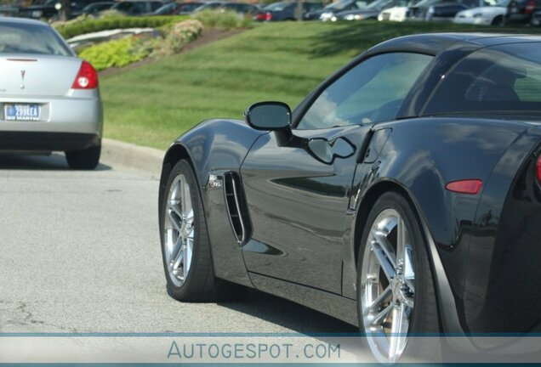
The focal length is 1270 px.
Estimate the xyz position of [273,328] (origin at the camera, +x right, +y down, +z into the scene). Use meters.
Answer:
(0.01, 0.69, 6.07)

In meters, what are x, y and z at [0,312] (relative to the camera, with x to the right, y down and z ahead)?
(-1.34, 0.64, 6.32)

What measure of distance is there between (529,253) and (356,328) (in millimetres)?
1923

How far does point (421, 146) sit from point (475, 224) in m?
0.49

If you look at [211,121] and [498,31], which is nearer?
[498,31]

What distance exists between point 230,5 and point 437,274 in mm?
50890

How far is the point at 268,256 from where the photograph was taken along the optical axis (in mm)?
5820

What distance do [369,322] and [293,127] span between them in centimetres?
143

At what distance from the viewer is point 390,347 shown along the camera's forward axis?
15.4 ft

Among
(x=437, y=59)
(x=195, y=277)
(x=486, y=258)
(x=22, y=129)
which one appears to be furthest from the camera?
(x=22, y=129)

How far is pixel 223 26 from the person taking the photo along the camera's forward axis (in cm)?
3359

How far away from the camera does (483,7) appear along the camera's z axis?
3416 centimetres

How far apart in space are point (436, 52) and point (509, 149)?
1132mm

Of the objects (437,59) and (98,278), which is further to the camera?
(98,278)

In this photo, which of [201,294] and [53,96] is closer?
[201,294]

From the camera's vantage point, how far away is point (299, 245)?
5484mm

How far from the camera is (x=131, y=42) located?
31.5 meters

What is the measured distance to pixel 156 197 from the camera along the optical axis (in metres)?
11.7

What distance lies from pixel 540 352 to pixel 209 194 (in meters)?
2.44

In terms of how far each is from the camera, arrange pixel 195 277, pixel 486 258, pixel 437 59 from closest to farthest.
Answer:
pixel 486 258 < pixel 437 59 < pixel 195 277

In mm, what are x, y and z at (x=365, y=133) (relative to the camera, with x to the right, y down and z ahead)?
(377, -198, 5066)

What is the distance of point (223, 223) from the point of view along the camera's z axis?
6.21 m

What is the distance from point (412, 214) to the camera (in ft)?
14.8
